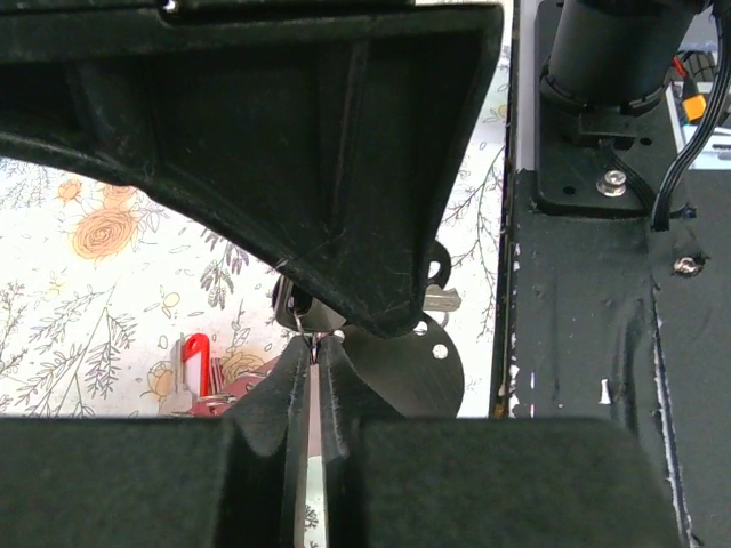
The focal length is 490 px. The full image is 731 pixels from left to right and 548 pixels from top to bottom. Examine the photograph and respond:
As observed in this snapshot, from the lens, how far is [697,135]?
248mm

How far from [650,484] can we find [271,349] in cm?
21.7

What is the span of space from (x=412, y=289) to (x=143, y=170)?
6.7 centimetres

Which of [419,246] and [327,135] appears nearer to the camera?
[327,135]

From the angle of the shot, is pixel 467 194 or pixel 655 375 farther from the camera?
pixel 467 194

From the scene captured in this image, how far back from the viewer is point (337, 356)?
121mm

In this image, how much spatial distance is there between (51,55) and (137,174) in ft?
0.07

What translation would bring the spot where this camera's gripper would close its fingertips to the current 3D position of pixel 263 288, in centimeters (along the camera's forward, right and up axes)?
(11.1, -4.0, 1.3)

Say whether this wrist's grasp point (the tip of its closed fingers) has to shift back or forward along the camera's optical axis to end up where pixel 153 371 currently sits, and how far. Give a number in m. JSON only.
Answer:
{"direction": "forward", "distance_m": 0.088}

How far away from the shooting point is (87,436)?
0.03 meters

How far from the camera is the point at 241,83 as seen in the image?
0.08 m

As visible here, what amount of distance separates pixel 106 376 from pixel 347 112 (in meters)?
0.21

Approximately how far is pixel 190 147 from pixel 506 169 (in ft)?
0.80

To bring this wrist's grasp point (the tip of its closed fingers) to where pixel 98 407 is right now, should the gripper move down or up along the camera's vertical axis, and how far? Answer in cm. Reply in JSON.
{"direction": "down", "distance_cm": 4.5}

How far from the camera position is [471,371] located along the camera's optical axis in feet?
0.74

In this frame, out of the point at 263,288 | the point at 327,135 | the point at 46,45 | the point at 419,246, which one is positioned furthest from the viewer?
the point at 263,288

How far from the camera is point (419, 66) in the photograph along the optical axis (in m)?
0.09

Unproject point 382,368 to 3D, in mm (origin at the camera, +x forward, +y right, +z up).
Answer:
(135, 4, -26)

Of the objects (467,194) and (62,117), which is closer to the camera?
(62,117)

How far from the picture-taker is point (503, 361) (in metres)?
0.23

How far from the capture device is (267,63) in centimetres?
8.0

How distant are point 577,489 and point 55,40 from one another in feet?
0.24

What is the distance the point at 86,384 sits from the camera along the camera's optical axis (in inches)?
9.26

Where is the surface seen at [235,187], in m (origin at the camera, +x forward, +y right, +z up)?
(0.090, -0.024, 0.016)

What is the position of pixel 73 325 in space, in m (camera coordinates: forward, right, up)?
(0.256, -0.160, -0.029)

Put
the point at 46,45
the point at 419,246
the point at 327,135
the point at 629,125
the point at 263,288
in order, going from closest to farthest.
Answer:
the point at 46,45
the point at 327,135
the point at 419,246
the point at 263,288
the point at 629,125

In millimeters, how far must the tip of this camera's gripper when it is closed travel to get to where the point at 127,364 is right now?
143
